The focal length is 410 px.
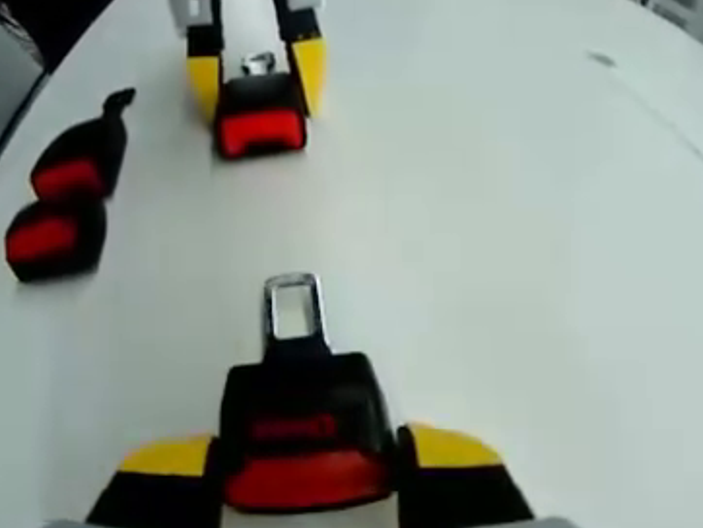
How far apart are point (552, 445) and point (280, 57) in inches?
13.40

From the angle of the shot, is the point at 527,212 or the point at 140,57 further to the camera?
the point at 140,57

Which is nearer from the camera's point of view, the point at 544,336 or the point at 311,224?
the point at 544,336

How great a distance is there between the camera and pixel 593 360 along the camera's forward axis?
14.6cm

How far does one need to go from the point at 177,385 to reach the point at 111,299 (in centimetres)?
5.7

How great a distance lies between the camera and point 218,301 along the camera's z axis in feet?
0.536

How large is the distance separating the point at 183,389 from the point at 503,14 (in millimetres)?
534

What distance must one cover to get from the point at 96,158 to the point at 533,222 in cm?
23.3

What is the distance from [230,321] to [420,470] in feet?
0.330

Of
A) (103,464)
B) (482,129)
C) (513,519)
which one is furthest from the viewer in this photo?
(482,129)

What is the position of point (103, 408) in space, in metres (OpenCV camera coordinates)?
(-0.093, 0.057, 0.130)

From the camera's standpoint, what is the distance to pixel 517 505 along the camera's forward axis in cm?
6.8

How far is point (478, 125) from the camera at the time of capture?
24.9cm

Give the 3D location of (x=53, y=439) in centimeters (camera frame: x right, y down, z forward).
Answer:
(-11.4, 7.1, 11.8)

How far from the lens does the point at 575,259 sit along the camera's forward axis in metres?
0.179

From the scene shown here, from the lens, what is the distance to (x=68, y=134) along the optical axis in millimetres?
203

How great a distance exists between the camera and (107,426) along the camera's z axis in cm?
12.6

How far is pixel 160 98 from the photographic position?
28.1 centimetres

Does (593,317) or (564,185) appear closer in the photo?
(593,317)

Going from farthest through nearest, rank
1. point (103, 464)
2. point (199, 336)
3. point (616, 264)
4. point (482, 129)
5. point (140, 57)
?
point (140, 57), point (482, 129), point (616, 264), point (199, 336), point (103, 464)

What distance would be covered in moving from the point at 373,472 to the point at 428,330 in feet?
0.224

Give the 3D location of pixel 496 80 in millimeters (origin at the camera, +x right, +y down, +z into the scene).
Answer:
(121, -145, 294)

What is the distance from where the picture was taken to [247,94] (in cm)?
21.5
